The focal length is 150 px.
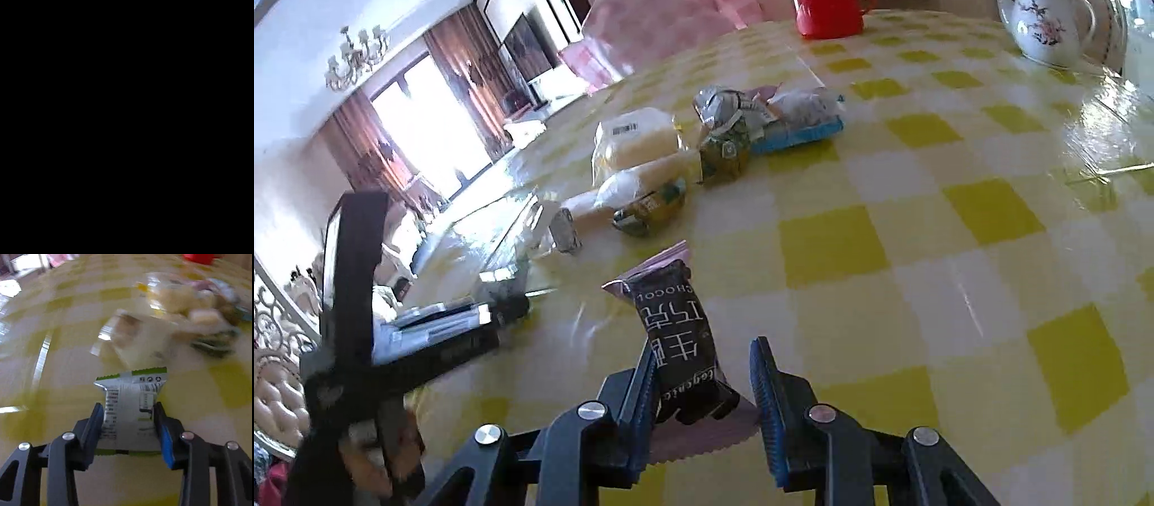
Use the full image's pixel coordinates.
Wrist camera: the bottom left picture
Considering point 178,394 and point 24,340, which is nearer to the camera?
point 178,394

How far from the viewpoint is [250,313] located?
18.5 cm

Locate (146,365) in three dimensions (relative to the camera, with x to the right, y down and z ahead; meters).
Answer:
(0.018, -0.012, 0.128)

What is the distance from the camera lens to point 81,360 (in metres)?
0.161

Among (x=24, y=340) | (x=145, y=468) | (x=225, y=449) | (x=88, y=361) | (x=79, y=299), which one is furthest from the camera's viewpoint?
(x=79, y=299)

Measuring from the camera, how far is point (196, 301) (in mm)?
190

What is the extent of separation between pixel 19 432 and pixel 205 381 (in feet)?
0.627

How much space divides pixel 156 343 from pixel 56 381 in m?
0.106

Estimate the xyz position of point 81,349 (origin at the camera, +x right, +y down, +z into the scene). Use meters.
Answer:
(-0.052, -0.035, 0.172)

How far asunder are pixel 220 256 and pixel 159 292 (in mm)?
1376

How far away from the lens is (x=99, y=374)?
0.150 metres

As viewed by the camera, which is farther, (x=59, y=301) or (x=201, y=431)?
(x=59, y=301)

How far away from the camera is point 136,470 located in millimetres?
101

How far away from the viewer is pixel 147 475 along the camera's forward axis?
0.321 ft

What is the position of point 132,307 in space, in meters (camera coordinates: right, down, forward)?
(0.009, -0.111, 0.218)

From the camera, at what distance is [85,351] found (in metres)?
0.170

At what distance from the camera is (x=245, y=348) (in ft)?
0.545

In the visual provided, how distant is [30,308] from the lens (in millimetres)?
252

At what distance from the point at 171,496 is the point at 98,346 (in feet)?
0.544

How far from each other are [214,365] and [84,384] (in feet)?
0.456

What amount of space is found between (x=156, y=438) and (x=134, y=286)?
0.927ft

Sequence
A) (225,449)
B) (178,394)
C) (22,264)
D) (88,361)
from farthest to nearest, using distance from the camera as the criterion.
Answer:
(22,264) > (88,361) > (178,394) > (225,449)

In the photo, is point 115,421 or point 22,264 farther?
point 22,264
